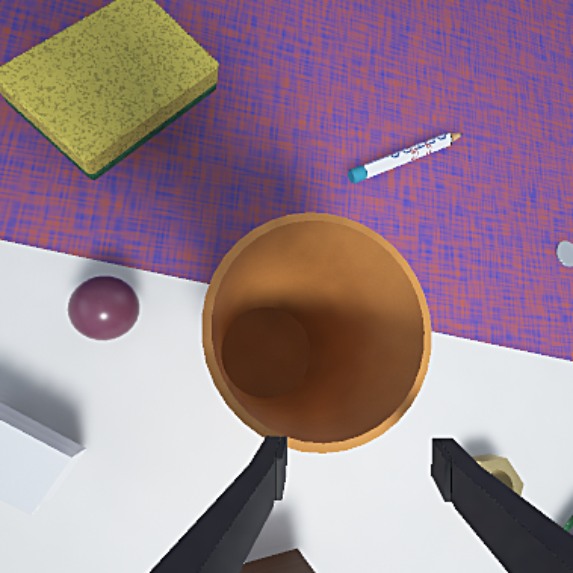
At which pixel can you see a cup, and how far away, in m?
(316, 331), 0.243 m

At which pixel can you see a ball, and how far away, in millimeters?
(103, 307), 209 millimeters

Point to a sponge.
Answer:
[109,82]

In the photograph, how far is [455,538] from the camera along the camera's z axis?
0.253 meters

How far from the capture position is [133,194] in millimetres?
257

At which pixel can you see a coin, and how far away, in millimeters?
(566, 254), 318 millimeters

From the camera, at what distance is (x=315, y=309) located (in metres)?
0.231

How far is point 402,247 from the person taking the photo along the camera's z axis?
28.9 centimetres

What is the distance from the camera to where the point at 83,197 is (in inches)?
9.86

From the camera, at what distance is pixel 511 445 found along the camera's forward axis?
10.78 inches

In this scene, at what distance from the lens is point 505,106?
340 millimetres

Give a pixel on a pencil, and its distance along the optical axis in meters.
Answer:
(401, 157), 0.294 meters

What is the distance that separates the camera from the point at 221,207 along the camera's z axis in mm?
267

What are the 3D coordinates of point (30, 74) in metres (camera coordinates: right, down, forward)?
(-0.129, -0.108, 0.234)

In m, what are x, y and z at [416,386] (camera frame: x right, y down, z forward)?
(0.046, 0.035, 0.149)
